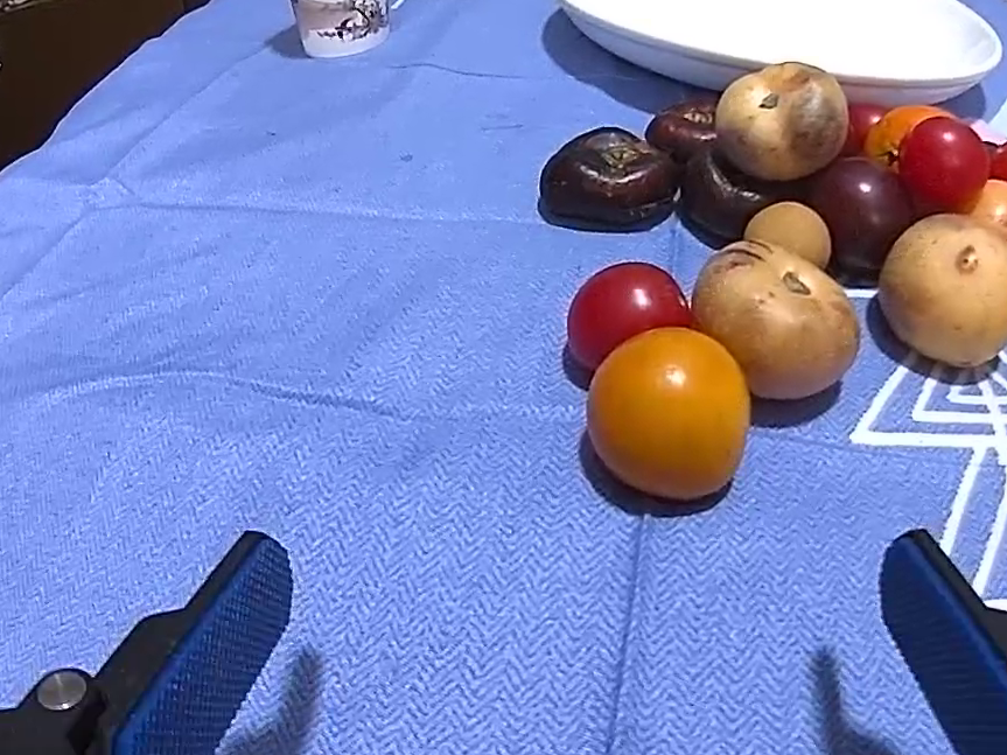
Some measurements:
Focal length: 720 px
> To slide the large white plate seen at x=701, y=9 away from the centre of the photo, which side of it should you push on, left or right?
A. left B. right
A. left
> Want the large white plate seen at x=701, y=9 farther from the image centre? Push it from which side, left or right?
A. left B. right
A. left
